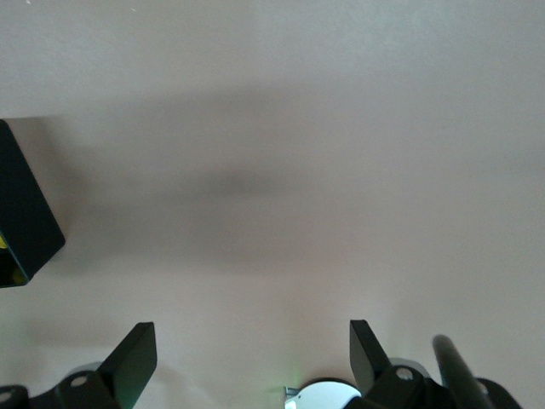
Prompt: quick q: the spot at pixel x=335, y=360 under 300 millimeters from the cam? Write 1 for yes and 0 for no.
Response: 0

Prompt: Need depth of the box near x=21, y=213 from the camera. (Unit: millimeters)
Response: about 488 millimeters

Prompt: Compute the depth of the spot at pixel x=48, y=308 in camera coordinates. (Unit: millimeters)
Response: about 647 millimeters

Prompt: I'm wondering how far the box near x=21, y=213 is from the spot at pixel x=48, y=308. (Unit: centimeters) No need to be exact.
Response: about 26 centimeters

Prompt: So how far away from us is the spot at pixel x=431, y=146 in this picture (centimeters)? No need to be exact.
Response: about 45 centimeters

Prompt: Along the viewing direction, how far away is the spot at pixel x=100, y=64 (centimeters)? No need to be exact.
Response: about 45 centimeters

